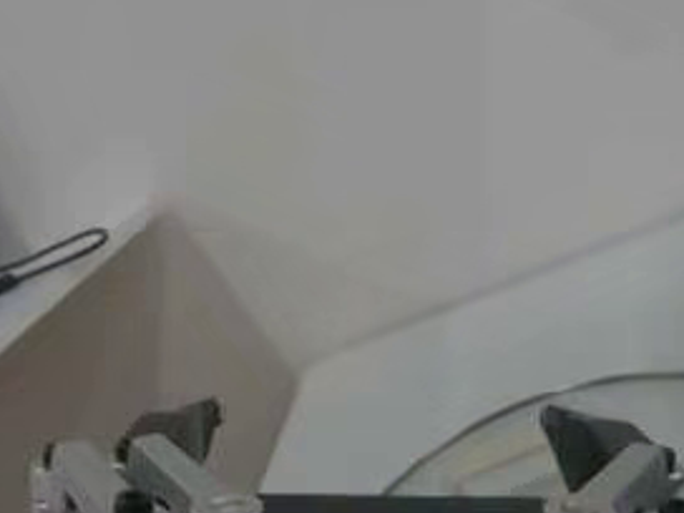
quick q: the point at <496, 26> under 1600 millimeters from the cam? Reply YES or NO. YES
Can you tell me whether the point at <21, 318> or the point at <275, 174> is closer to the camera? The point at <21, 318>
From where this photo was taken, how far away is the point at <509, 272> in mm? 739 millimeters
Say the depth of the point at <587, 345>. Report lengths in mm. 586 millimeters
